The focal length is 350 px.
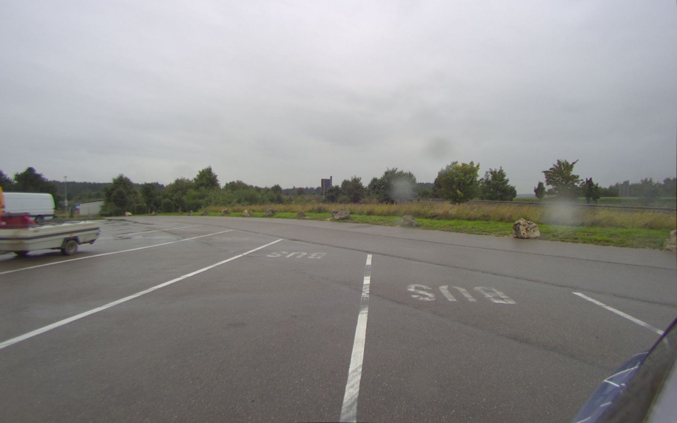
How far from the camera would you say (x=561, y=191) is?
52.9m

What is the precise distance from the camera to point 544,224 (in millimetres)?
14490

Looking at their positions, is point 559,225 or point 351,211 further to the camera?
point 351,211

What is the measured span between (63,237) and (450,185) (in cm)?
4340

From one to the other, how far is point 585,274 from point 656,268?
6.49 ft

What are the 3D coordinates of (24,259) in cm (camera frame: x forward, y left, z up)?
(818, 722, -117)

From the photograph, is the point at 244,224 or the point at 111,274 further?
the point at 244,224

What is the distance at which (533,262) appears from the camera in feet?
27.3

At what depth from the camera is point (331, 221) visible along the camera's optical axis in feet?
70.7

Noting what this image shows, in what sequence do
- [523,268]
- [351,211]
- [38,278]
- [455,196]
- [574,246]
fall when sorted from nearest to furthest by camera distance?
[38,278]
[523,268]
[574,246]
[351,211]
[455,196]

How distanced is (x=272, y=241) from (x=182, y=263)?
4.88 metres

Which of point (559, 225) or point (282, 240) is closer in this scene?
point (282, 240)

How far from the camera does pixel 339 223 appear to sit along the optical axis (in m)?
19.5

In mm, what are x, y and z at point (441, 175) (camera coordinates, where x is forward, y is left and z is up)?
(47562, -14629, 4143)

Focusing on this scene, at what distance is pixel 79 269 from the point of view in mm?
7098

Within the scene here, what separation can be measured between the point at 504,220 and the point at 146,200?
59765 millimetres

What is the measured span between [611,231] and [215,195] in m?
61.7

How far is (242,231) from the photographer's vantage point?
1646cm

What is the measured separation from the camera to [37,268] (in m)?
7.17

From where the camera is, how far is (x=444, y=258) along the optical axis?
8.95m

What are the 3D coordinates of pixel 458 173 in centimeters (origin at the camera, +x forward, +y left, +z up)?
(4444, -1576, 419)

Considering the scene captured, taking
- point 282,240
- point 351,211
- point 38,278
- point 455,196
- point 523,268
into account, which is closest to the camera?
point 38,278

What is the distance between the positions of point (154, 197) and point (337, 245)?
214ft
